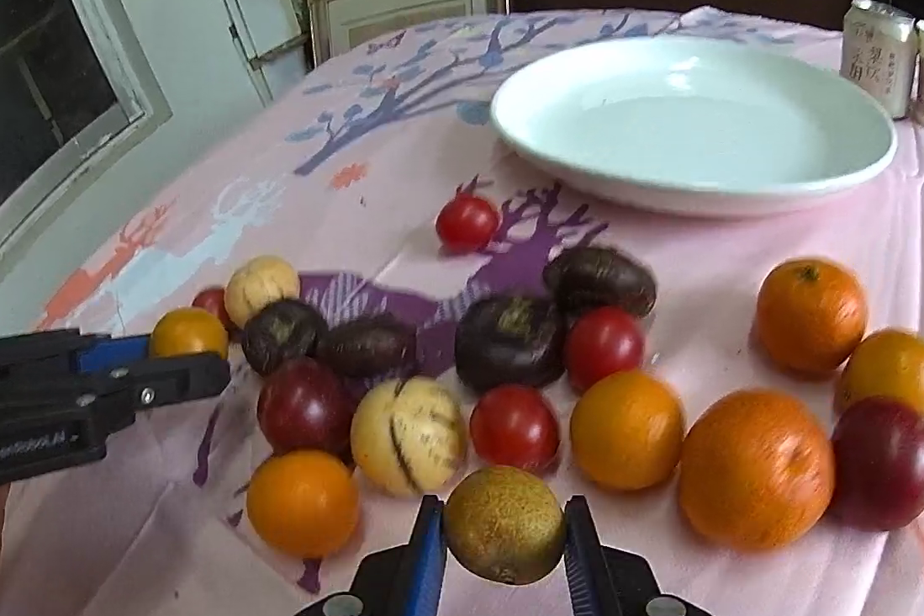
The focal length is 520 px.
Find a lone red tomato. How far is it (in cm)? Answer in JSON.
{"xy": [466, 220], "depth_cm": 23.9}
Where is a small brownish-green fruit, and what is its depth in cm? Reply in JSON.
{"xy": [503, 535], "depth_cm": 10.5}
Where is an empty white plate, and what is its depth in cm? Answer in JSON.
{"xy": [691, 131], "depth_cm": 28.9}
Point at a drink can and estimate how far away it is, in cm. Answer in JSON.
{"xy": [875, 56], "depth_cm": 25.5}
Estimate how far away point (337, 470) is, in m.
0.161
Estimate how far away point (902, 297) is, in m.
0.186
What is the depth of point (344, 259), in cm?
27.5
